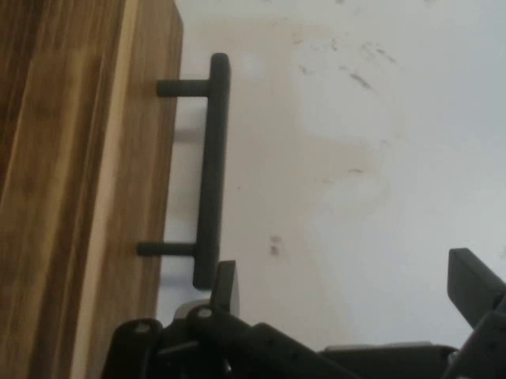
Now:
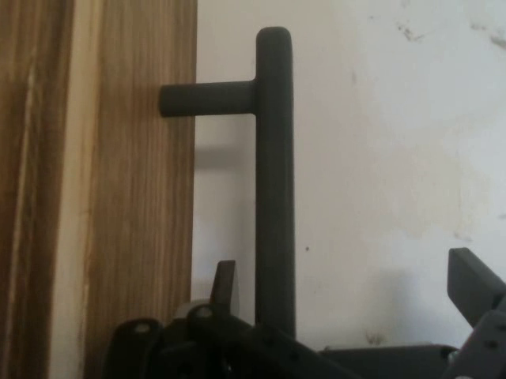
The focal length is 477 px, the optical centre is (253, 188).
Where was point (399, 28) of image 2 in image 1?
[300, 66]
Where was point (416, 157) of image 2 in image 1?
[304, 138]
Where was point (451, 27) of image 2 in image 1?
[329, 68]
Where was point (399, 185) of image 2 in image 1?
[294, 153]
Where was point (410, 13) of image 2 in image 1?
[306, 59]
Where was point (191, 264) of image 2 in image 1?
[167, 196]
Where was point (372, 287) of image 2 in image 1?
[274, 210]
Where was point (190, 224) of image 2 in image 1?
[168, 171]
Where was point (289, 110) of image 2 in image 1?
[226, 97]
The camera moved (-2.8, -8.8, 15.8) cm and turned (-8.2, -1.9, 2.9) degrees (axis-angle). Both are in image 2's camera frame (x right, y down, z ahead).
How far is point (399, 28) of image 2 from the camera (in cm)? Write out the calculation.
Match in image 1: (300, 66)
Lens distortion: small
Without the rotation = (300, 66) rotated by (8.2, 1.9, -2.9) degrees = (310, -13)
Disparity in x = 310 - 399 = -89 px
Pixels from centre = 310 - 253 = 57 px
Depth = (focal length * move right - pixels from centre * move ahead) / disparity = (477 * (-2.8) - 57 * 15.8) / (-89) = (-1335.6 - 900.6) / (-89) = -2236.2 / (-89) = 25.1 cm
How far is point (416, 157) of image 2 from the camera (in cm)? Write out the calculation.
Match in image 1: (304, 138)
Lens distortion: small
Without the rotation = (304, 138) rotated by (8.2, 1.9, -2.9) degrees = (317, 64)
Disparity in x = 317 - 416 = -99 px
Pixels from centre = 317 - 253 = 64 px
Depth = (focal length * move right - pixels from centre * move ahead) / disparity = (477 * (-2.8) - 64 * 15.8) / (-99) = (-1335.6 - 1011.2) / (-99) = -2346.8 / (-99) = 23.7 cm
